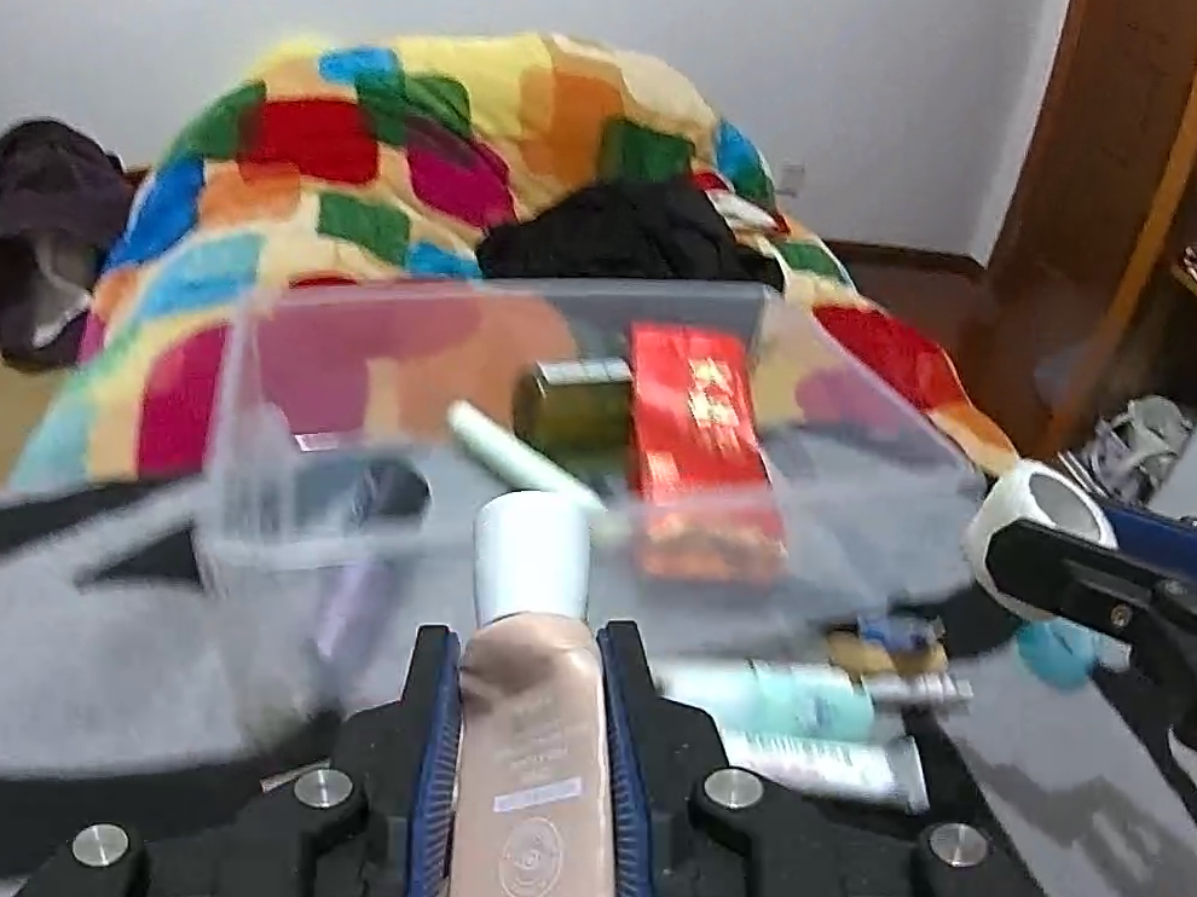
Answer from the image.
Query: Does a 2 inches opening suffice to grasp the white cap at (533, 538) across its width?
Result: Yep.
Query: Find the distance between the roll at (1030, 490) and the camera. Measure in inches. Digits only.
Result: 6.2
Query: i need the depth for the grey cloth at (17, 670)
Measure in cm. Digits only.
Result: 20.4
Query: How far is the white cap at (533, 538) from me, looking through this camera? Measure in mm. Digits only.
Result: 128
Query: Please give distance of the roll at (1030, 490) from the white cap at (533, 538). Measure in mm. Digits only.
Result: 129
